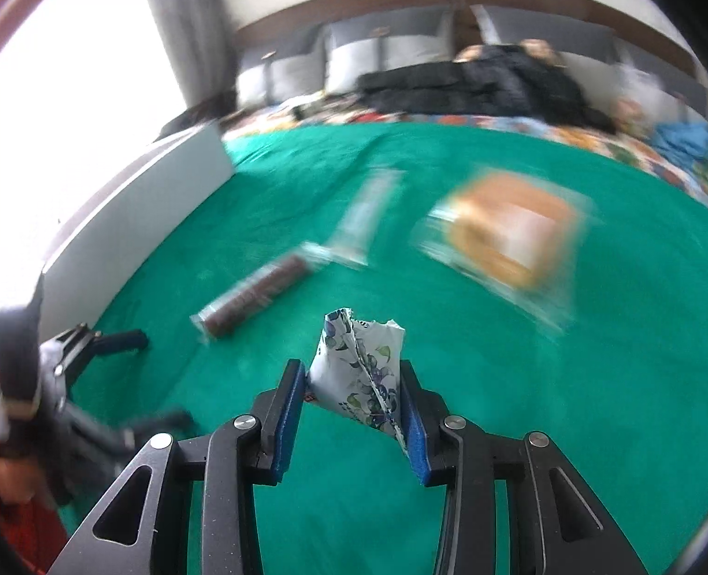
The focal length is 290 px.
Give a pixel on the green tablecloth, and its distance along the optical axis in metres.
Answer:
(581,404), 0.114 metres

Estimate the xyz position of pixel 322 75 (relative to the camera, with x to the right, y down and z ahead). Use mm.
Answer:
(-142, -1006, 1084)

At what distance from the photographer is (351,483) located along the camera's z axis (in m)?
0.119

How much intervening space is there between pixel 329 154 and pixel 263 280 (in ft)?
0.837

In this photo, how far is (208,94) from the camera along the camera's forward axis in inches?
52.46

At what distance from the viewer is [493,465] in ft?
0.200

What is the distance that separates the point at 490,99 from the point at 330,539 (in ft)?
3.123

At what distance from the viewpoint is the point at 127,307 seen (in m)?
0.253

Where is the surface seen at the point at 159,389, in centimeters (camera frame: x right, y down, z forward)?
(-15.0, 7.8, 17.4)

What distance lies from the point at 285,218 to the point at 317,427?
21.3cm

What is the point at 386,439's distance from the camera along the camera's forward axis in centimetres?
13.2

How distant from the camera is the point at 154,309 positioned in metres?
0.237

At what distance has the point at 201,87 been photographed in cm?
127.7

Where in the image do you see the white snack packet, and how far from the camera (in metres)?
[358,372], 0.101 metres

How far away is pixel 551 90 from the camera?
0.489 meters

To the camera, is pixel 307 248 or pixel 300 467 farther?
pixel 307 248

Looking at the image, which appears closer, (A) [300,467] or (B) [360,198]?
(A) [300,467]

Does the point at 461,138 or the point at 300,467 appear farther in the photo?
the point at 461,138

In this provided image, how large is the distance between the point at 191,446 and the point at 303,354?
0.368ft
